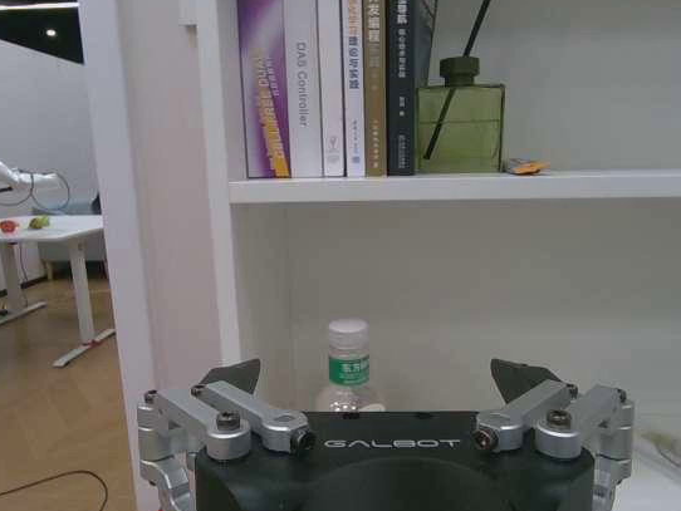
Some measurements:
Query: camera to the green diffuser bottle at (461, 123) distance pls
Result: It's roughly 50.5 centimeters from the lens.
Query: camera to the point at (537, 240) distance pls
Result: It's roughly 64.4 centimeters from the lens.
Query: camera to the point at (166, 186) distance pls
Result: It's roughly 68.7 centimeters from the lens.
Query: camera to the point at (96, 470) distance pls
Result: It's roughly 184.5 centimeters from the lens.
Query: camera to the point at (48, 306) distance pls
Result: It's roughly 391.2 centimeters from the lens.
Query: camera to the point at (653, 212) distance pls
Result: It's roughly 62.4 centimeters from the lens.
